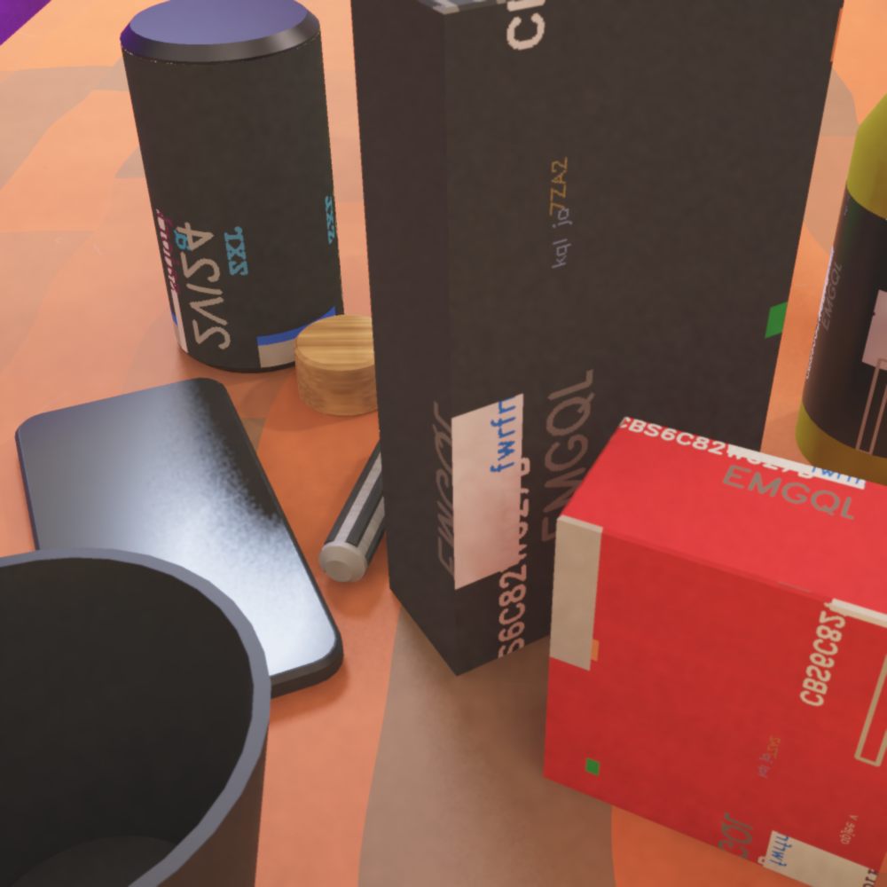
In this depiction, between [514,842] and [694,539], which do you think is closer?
[694,539]

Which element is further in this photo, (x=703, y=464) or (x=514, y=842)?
(x=514, y=842)

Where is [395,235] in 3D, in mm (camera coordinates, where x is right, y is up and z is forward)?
(-11, 45, 246)

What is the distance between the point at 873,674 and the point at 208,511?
206mm

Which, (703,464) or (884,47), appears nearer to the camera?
(703,464)

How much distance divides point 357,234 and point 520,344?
28.1 cm

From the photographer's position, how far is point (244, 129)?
0.364 meters

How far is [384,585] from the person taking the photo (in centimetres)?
33.1

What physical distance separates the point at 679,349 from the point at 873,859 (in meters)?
0.122

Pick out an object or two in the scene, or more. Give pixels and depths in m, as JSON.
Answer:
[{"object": "cylinder", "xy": [337, 365], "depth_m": 0.387}]

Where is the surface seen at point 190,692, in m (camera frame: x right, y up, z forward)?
(-0.052, -0.051, 0.233)

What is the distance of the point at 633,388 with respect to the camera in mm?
276

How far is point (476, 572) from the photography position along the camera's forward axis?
28.3 cm

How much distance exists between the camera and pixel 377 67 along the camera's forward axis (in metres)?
0.228

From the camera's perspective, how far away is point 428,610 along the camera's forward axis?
30.4 centimetres

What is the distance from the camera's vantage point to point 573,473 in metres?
0.282

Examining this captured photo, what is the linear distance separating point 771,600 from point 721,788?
0.058 m

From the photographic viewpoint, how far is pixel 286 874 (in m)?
0.257
